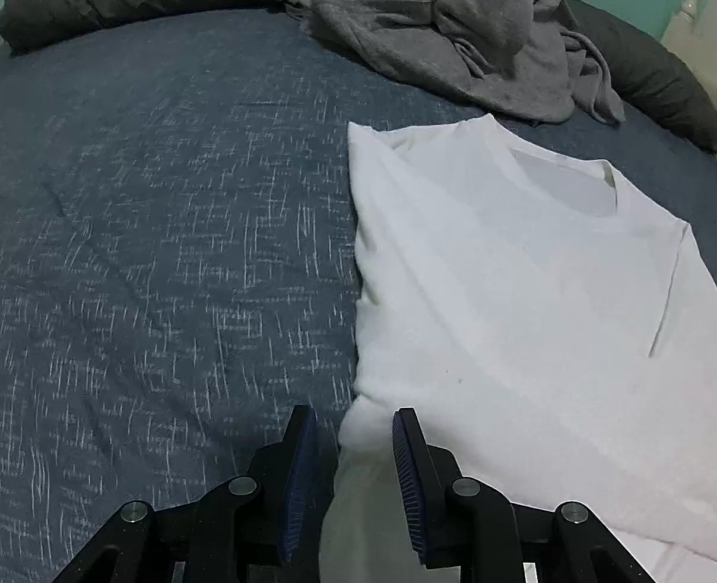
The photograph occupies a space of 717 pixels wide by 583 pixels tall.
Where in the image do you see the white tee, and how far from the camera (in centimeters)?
[529,330], 18.0 centimeters

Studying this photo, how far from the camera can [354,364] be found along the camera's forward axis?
16.1 centimetres

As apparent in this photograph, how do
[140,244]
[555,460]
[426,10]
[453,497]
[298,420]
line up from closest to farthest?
1. [453,497]
2. [298,420]
3. [555,460]
4. [140,244]
5. [426,10]

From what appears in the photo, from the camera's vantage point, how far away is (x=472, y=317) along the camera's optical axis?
0.572 feet

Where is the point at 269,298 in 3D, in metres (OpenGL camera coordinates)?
(-0.042, -0.003, -0.172)

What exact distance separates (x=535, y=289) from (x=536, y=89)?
40.6 centimetres

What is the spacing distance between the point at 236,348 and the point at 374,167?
0.450 ft

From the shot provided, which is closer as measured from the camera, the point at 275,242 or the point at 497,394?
the point at 497,394

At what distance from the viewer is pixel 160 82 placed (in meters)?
0.284

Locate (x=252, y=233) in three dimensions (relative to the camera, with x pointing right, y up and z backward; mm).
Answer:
(-58, 32, -193)

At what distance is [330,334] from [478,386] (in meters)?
0.072

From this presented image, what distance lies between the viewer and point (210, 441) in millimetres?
129

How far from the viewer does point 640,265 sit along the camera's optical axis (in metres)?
0.255

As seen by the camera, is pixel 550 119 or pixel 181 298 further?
pixel 550 119

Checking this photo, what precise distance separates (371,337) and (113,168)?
21.6 centimetres

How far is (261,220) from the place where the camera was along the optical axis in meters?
0.199

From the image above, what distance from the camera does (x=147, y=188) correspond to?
0.200m

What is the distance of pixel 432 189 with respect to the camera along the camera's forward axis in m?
0.219
